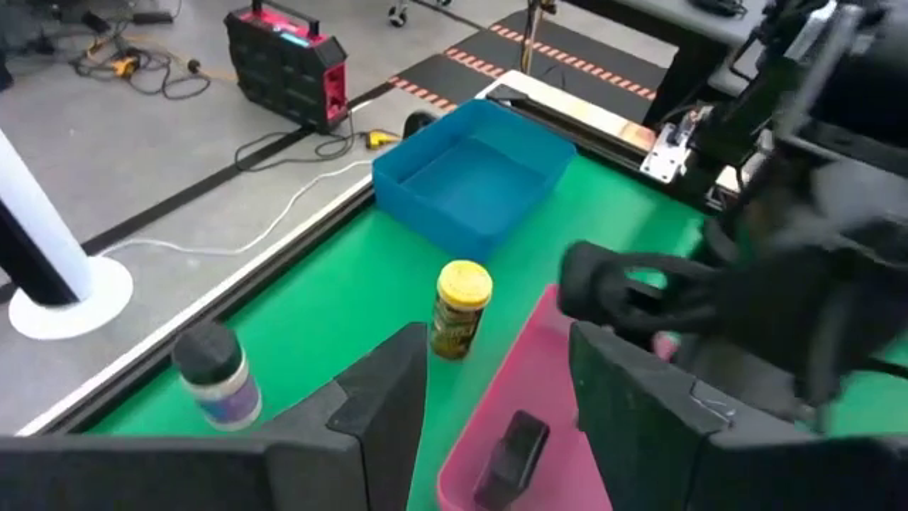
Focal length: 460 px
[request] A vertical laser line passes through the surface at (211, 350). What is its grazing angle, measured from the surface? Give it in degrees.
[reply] 82°.
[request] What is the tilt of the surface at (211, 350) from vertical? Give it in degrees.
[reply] 82°.
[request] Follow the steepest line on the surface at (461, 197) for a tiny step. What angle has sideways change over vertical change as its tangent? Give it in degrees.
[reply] 89°.
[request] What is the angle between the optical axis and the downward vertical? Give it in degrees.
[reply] 41°.
